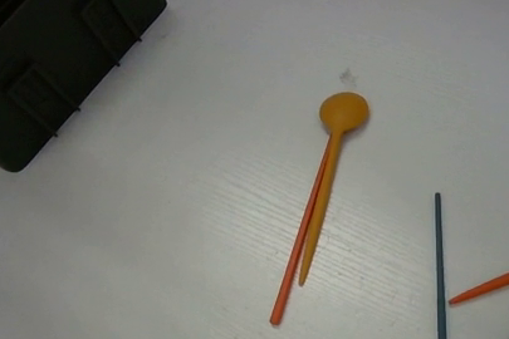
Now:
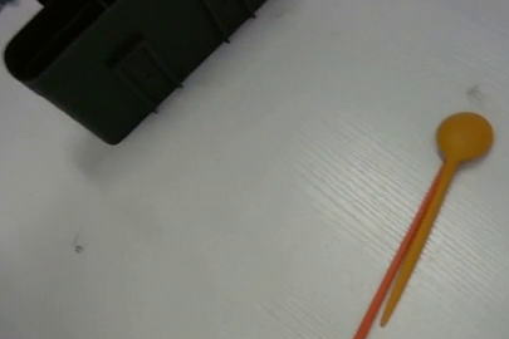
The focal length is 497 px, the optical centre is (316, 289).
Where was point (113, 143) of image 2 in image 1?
[16, 171]
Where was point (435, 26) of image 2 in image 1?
[303, 28]
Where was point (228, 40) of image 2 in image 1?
[118, 64]
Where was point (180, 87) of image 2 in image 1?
[78, 110]
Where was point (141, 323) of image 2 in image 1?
[67, 332]
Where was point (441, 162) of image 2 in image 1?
[328, 136]
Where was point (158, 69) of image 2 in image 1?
[53, 93]
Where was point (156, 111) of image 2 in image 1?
[56, 135]
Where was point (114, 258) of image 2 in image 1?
[31, 276]
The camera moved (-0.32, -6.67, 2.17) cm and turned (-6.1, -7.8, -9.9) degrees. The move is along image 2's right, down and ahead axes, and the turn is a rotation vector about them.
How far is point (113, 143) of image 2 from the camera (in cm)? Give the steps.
Same point in image 1: (16, 171)
Lens distortion: small
With the camera's turn undone = (16, 171) rotated by (6.1, 7.8, 9.9) degrees = (121, 80)
Parallax in y = 80 − 143 = -63 px
Pixels from centre = 80 − 289 = -209 px
Depth = (focal length × move down − pixels from centre × move ahead) ÷ parallax = (497 × (-6.67) − (-209) × 2.17) ÷ (-63) = (-3314.99 − (-453.53)) ÷ (-63) = -2861.46 ÷ (-63) = 45.4 cm
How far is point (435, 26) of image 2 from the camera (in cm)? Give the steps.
Same point in image 1: (303, 28)
Lens distortion: small
With the camera's turn undone = (303, 28) rotated by (6.1, 7.8, 9.9) degrees = (426, -40)
Parallax in y = -40 − 26 = -66 px
Pixels from centre = -40 − 289 = -329 px
Depth = (focal length × move down − pixels from centre × move ahead) ÷ parallax = (497 × (-6.67) − (-329) × 2.17) ÷ (-66) = (-3314.99 − (-713.93)) ÷ (-66) = -2601.06 ÷ (-66) = 39.4 cm
